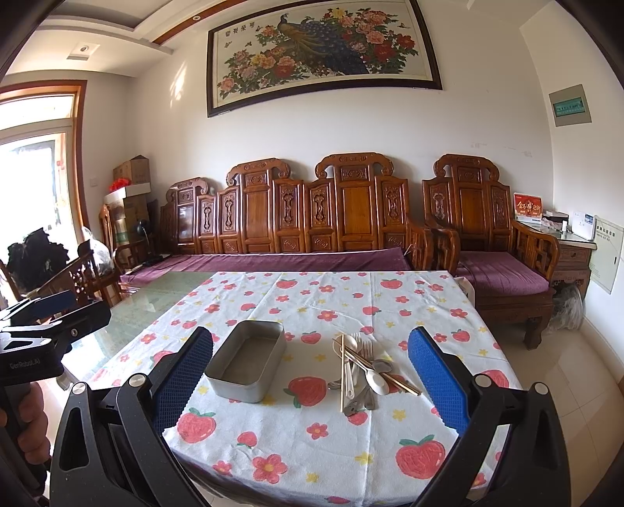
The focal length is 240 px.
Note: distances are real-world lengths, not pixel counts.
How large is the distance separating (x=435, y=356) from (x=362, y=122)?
166.2 centimetres

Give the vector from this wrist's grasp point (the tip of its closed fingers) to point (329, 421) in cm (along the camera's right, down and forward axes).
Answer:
(3.1, 23.0, 21.2)

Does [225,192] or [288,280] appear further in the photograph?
[225,192]

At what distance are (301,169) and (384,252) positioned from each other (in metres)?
0.80

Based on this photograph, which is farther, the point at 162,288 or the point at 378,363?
the point at 162,288

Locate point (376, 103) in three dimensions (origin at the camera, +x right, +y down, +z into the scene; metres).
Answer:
(0.448, -1.076, 1.320)

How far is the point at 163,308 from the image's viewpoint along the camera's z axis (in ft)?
2.50

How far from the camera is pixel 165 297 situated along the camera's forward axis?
0.85m

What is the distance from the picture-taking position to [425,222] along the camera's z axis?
1.32 metres

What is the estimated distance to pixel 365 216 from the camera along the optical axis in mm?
1498

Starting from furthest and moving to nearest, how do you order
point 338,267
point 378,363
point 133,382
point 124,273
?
point 124,273 > point 338,267 > point 378,363 > point 133,382

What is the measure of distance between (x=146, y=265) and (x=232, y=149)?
1161 mm

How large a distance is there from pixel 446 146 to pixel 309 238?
3.797 feet

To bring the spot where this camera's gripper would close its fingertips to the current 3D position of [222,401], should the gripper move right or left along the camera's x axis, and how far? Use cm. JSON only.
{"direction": "left", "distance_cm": 17.2}

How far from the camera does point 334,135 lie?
4.803 ft

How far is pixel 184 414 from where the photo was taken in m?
0.35

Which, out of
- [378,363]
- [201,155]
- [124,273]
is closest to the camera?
[378,363]

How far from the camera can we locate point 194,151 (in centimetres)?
171.5

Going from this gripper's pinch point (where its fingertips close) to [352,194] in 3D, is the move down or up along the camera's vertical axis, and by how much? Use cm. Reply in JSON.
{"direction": "up", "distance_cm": 48.1}

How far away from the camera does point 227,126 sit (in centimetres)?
158.9

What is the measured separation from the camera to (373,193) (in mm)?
1465

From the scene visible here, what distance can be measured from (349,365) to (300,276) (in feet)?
1.71

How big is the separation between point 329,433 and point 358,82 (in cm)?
180.7

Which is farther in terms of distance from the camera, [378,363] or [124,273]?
[124,273]

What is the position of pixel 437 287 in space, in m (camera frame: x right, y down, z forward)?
(0.433, 0.082, 0.738)

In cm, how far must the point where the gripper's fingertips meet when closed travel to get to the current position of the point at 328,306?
59.2

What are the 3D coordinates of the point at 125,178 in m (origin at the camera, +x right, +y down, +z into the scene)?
(-1.765, -0.812, 1.678)
